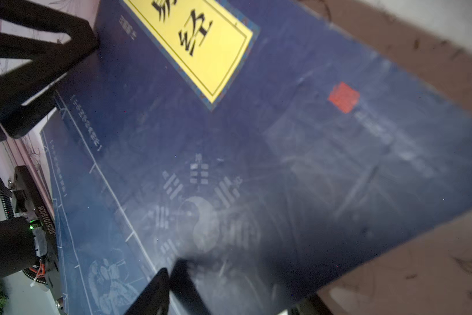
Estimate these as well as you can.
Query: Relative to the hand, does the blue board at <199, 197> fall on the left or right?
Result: left
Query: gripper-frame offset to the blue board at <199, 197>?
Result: left by 1.1 cm, then up by 3.6 cm, then forward by 1.2 cm
